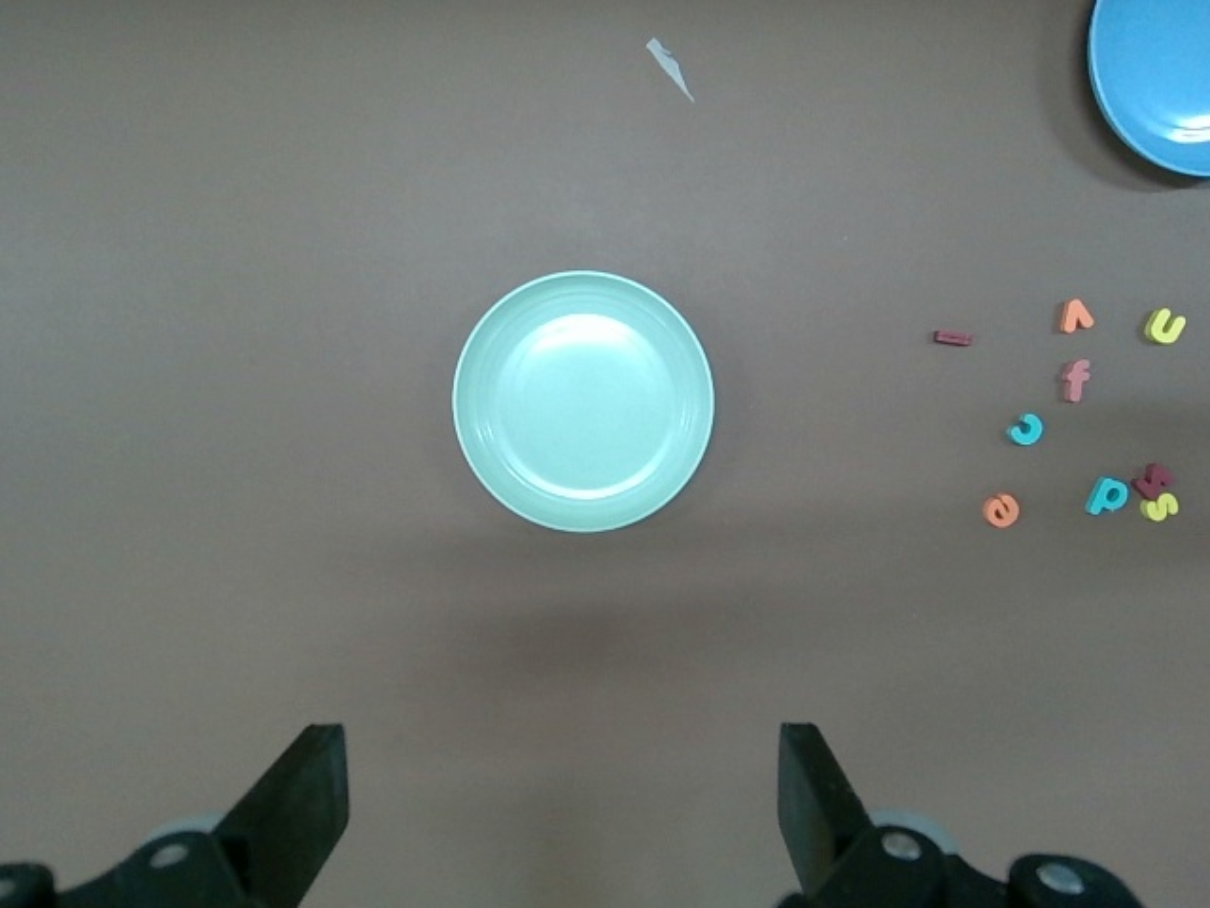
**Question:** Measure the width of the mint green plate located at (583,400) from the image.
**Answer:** Maybe 0.195 m.

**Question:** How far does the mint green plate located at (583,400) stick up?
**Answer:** It stands 0.020 m high.

